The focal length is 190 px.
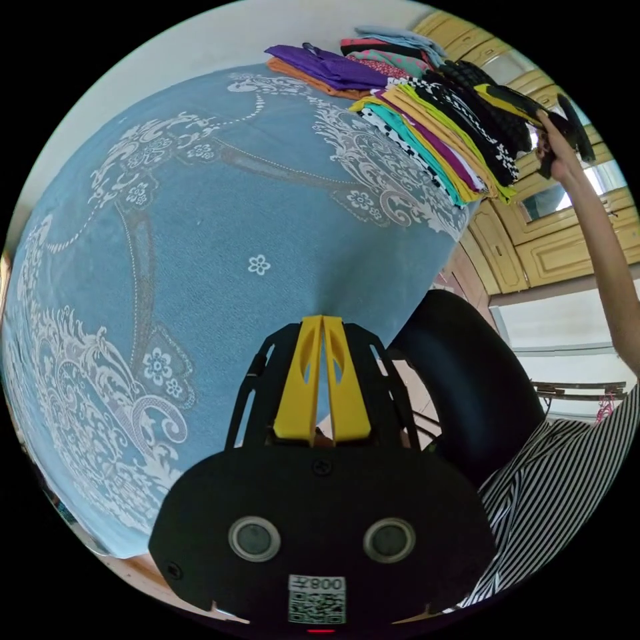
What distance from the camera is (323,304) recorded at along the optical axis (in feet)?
0.866

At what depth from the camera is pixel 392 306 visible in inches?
11.69

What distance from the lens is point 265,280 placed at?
24.5 centimetres

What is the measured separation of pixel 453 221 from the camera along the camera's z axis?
0.379 metres

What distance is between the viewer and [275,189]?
0.258m

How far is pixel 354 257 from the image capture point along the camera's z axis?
0.285 meters

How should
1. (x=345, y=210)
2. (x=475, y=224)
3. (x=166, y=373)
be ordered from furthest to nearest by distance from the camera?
(x=475, y=224) > (x=345, y=210) > (x=166, y=373)

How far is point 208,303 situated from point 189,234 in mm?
115

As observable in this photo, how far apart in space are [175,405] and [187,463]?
0.313 ft

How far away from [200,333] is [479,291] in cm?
233.7

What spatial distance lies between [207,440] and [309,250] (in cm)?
31.3

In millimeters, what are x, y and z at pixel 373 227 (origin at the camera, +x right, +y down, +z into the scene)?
(89, -174, 303)

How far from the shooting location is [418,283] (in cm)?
31.9

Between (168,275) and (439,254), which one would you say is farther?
(439,254)

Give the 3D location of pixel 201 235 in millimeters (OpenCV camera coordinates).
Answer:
(-180, -130, 223)

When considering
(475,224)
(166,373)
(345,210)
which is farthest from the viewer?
(475,224)

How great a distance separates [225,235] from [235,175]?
0.126 metres

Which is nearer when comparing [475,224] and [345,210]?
[345,210]

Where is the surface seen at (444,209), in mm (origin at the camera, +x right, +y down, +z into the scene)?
(320, -304, 377)

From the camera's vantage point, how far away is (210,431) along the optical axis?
8.12 inches

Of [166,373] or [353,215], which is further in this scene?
[353,215]

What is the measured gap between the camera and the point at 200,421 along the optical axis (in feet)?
0.669

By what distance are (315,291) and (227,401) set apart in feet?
0.637
